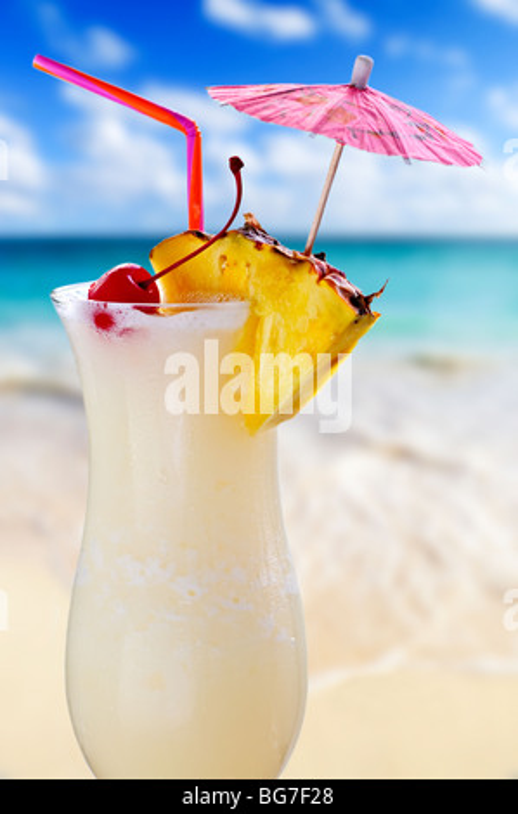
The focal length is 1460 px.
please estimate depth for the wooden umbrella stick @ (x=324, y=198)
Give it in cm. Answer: 46.9
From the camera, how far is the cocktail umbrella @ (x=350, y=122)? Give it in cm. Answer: 46.2
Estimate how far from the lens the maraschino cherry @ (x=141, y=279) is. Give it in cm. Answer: 47.4
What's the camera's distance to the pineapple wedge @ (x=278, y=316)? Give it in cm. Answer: 46.6
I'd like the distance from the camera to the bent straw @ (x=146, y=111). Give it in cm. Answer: 49.4
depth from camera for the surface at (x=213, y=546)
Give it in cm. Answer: 48.6
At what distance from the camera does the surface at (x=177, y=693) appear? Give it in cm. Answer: 48.7
